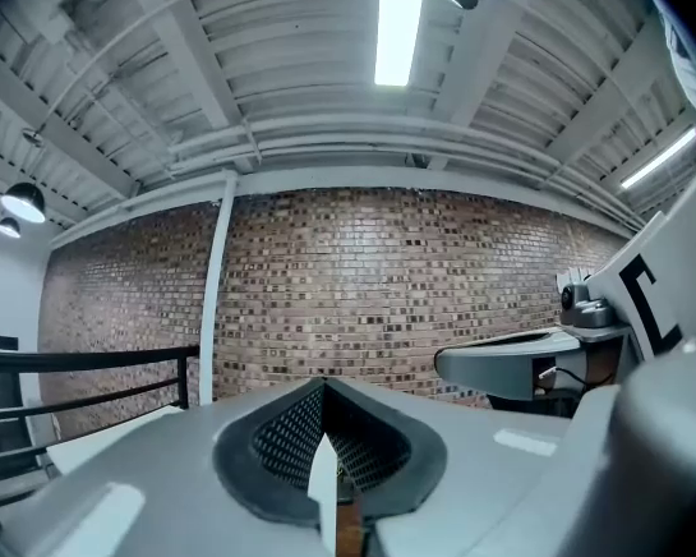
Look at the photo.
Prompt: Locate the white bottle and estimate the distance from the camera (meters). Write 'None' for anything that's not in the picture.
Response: None

Prompt: please estimate depth for pixel column 174, row 286
Response: Approximately 1.32 m.

Prompt: Pick the farther one: pixel column 325, row 106 or pixel column 497, row 216.
Response: Pixel column 497, row 216.

